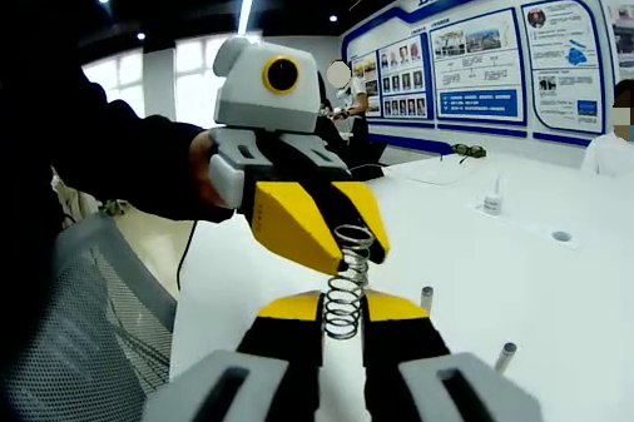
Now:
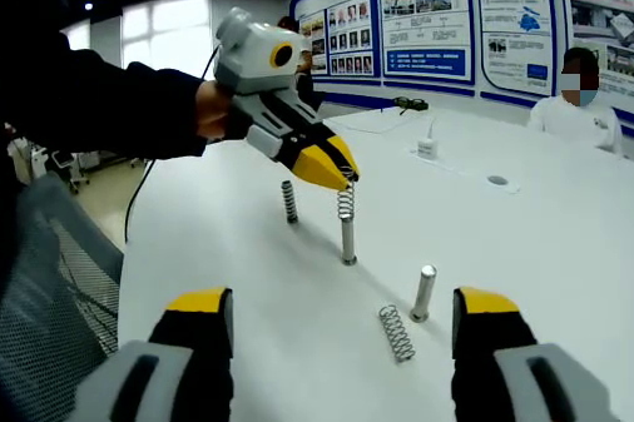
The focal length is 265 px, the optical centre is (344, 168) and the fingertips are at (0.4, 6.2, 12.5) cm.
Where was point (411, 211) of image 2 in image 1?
[482, 276]
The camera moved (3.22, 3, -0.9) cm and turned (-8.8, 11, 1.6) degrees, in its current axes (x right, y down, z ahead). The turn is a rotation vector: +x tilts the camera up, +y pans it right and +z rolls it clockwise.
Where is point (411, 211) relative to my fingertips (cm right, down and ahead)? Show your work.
Match in image 1: (482, 276)
Lens distortion: too large to triangulate
Depth ≈ 35.9 cm
Right of the camera ≈ 9.4 cm
Down from the camera ≈ 6.0 cm
Offset = (right, down, depth) - fingertips = (9.4, 6.0, 35.9) - (0.4, 6.2, 12.5) = (9.0, -0.2, 23.4) cm
If I closed now, would that point be between the fingertips? no
